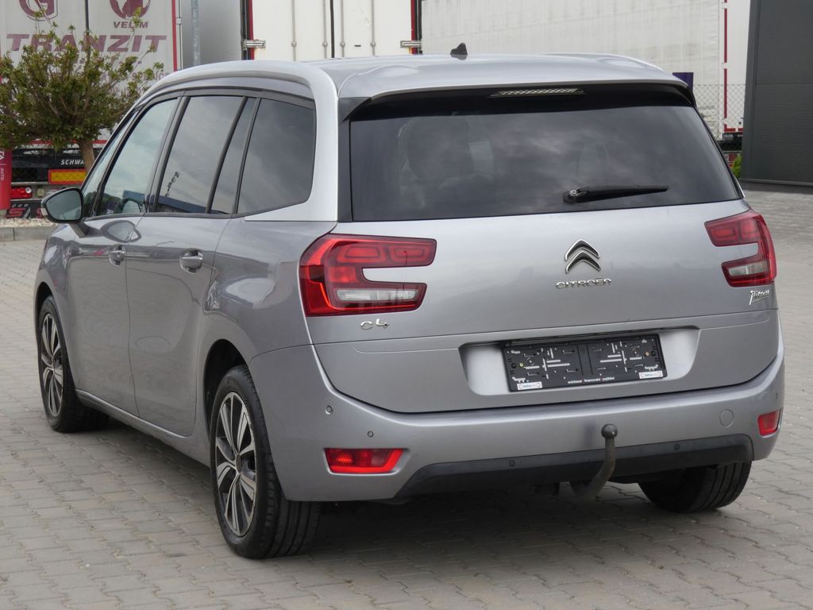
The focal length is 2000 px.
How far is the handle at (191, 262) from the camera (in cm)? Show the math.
Endpoints: (179, 261), (203, 261)
Real size ≈ 8.1 cm
Size in the image = 203 - 179 = 24 px
Distance from the camera = focal length × real size / size in the image = 2000 × 8.1 / 24 = 675.0 cm
